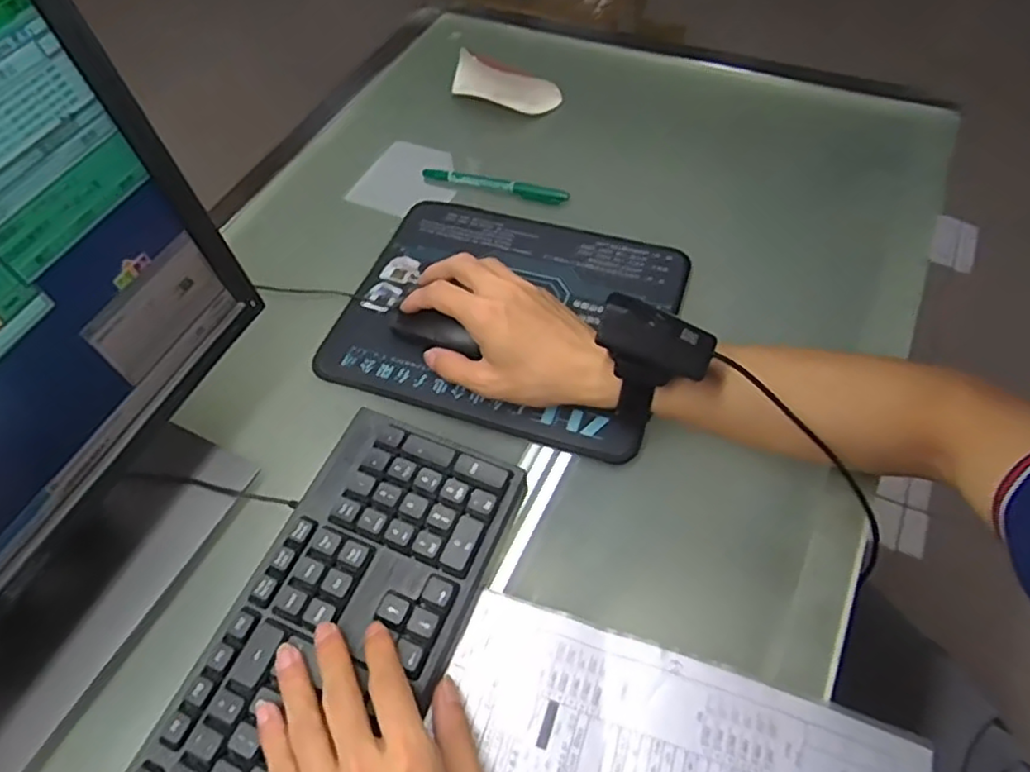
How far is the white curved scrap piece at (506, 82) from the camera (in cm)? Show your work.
Edge pixels: (454, 71), (562, 101)
Real size parallel to the image plane ≈ 11.3 cm
Size in pixels = √((562 − 454)² + (101 − 71)²) = 112 px
Focal length ≈ 660 px
Depth = focal length × real size / size in pixels = 660 × 11.3 / 112 = 66.6 cm
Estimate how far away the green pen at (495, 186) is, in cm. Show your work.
Edge pixels: (422, 171), (568, 200)
Real size parallel to the image plane ≈ 13.6 cm
Size in pixels = √((568 − 422)² + (200 − 171)²) = 149 px
Depth = focal length × real size / size in pixels = 660 × 13.6 / 149 = 60.2 cm
